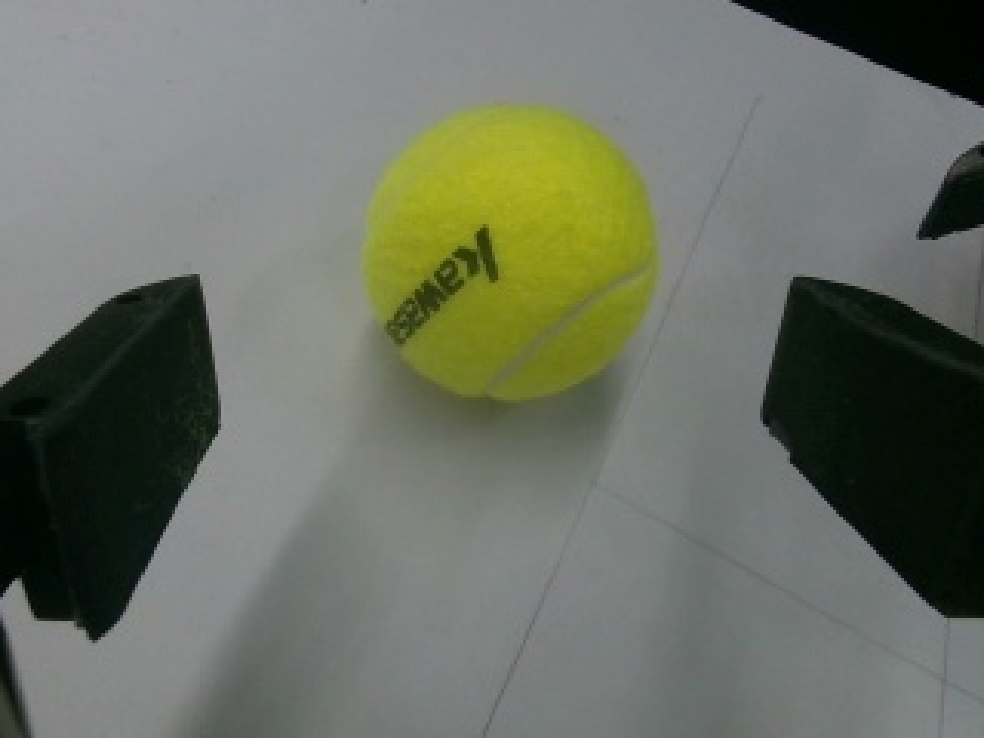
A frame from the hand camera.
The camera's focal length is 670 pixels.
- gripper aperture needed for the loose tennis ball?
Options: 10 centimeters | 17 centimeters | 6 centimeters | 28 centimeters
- 6 centimeters
